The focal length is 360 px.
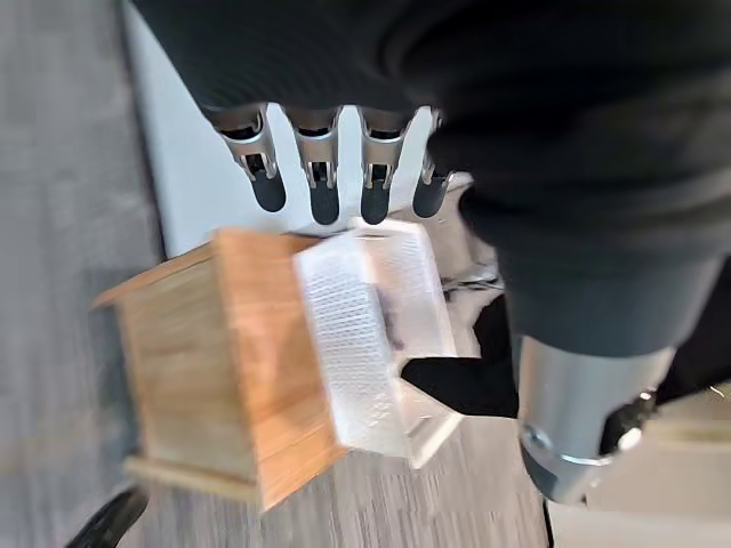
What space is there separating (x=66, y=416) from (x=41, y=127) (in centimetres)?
59.6

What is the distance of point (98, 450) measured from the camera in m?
0.687

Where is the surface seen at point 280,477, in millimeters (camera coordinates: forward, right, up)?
(496, -129, -254)

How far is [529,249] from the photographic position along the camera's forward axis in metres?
0.074

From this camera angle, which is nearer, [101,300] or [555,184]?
[555,184]

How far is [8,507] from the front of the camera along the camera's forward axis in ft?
1.897

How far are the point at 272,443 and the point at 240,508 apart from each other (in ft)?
1.645

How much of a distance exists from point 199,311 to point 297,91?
532mm

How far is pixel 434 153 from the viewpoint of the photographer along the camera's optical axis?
0.247 feet

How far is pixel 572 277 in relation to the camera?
0.247 ft

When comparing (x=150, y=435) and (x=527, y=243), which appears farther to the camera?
(x=150, y=435)

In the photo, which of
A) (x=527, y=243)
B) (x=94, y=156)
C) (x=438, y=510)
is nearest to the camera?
(x=527, y=243)

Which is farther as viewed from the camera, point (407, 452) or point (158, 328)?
point (158, 328)

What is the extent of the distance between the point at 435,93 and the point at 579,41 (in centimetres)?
2.4

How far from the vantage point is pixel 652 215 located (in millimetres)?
61

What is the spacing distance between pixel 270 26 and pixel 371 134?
7.9cm

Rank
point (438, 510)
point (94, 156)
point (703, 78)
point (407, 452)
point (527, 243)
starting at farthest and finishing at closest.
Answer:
point (438, 510), point (94, 156), point (407, 452), point (527, 243), point (703, 78)

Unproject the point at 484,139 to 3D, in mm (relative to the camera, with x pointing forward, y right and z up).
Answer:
(65, 20, 28)

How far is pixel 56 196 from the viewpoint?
0.734 meters

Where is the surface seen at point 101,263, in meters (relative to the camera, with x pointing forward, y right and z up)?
(0.765, -0.580, 0.067)

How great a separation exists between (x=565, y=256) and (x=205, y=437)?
615mm

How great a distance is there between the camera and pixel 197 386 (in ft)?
1.844

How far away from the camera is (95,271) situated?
2.474 feet
